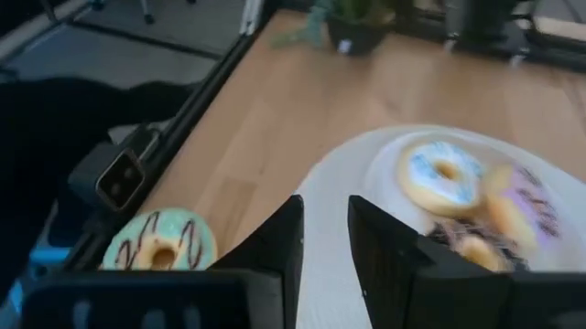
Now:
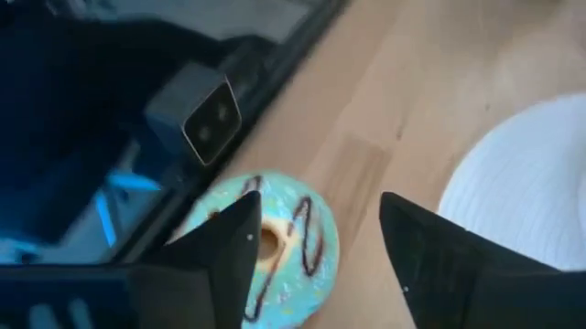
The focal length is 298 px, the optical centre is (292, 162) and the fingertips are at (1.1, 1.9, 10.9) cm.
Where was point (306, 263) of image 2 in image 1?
[191, 260]
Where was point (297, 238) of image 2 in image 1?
[184, 247]
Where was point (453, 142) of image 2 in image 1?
[298, 170]
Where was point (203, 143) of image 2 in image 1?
[115, 196]
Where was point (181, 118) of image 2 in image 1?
[95, 181]
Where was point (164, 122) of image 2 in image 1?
[82, 185]
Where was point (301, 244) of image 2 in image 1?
[187, 250]
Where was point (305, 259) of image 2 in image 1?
[190, 258]
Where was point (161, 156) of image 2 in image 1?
[82, 211]
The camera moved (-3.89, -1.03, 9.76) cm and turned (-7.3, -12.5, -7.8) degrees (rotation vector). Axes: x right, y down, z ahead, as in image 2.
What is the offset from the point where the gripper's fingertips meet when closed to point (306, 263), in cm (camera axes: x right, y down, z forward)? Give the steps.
Same point in image 1: (191, 260)
Lens distortion: small
With the camera's turn undone = (191, 260) rotated by (7.3, 12.5, 7.8) degrees = (253, 207)
Parallax in y = 207 - 263 = -56 px
Pixels from centre = 207 - 162 = 45 px
Depth = (focal length * move down - pixels from centre * move ahead) / parallax = (298 * (-1.03) - 45 * 9.76) / (-56) = (-306.94 - 439.2) / (-56) = -746.14 / (-56) = 13.3 cm
Right of the camera = (x - centre x) * depth / focal length = (306 - 292) * 13.3 / 298 = 0.6 cm
Down from the camera = (y - centre y) * depth / focal length = (263 - 162) * 13.3 / 298 = 4.5 cm
Offset = (right, down, depth) - fingertips = (0.6, 4.5, 13.3) - (1.1, 1.9, 10.9) = (-0.5, 2.6, 2.4) cm
Between the fingers? no
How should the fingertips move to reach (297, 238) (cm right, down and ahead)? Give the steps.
Same point in image 1: (184, 247)
Lens distortion: small
With the camera's turn undone = (184, 247) rotated by (7.3, 12.5, 7.8) degrees = (248, 194)
Parallax in x = 248 - 297 = -49 px
Pixels from centre = 248 - 292 = -44 px
Depth = (focal length * move right - pixels from centre * move ahead) / parallax = (298 * (-3.89) - (-44) * 9.76) / (-49) = (-1159.22 - (-429.44)) / (-49) = -729.78 / (-49) = 14.9 cm
Right of the camera = (x - centre x) * depth / focal length = (297 - 292) * 14.9 / 298 = 0.2 cm
Down from the camera = (y - centre y) * depth / focal length = (238 - 162) * 14.9 / 298 = 3.8 cm
Offset = (right, down, depth) - fingertips = (0.2, 3.8, 14.9) - (1.1, 1.9, 10.9) = (-0.9, 1.9, 4.0) cm
Between the fingers? no
